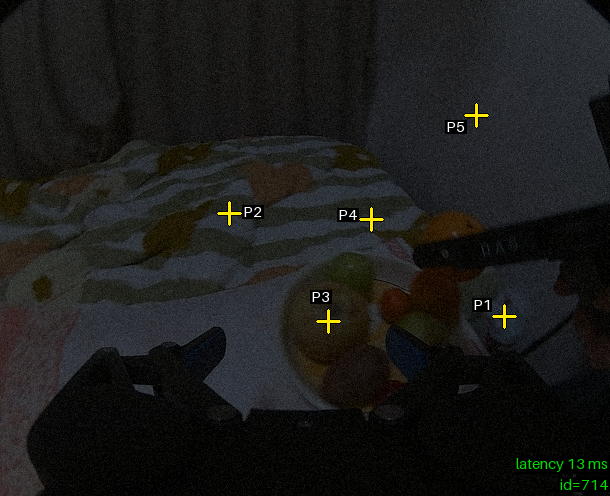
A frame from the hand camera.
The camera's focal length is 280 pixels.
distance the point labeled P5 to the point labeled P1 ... 58.7 cm
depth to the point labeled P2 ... 66.3 cm
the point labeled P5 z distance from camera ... 63.7 cm
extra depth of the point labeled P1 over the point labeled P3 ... 41.2 cm
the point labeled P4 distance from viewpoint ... 73.9 cm
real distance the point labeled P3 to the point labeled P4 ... 55.9 cm
